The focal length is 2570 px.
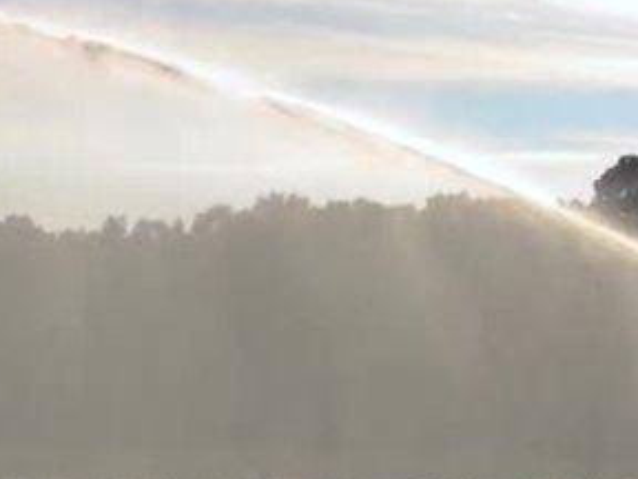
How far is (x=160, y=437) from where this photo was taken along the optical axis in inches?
3140

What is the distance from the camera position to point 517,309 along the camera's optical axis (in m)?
77.5

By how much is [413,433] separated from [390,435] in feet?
3.30

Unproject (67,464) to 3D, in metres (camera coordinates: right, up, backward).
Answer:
(-7.12, -6.37, -72.98)

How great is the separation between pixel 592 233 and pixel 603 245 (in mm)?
9231

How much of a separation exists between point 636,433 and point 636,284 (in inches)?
173

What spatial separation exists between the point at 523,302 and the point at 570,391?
300 centimetres

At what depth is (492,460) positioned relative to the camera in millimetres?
74145

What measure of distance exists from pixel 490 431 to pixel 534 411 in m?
1.77

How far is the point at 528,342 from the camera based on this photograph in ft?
255

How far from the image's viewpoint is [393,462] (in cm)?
7312

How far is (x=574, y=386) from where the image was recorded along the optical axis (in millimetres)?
76942

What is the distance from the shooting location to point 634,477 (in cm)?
7029

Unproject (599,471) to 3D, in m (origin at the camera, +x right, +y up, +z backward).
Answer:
(7.75, -6.40, -71.05)

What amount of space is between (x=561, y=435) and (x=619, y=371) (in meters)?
2.73

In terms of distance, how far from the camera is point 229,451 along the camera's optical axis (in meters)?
78.8

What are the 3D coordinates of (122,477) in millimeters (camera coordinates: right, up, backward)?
(-4996, -6070, -65643)

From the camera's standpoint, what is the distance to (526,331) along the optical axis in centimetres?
7729
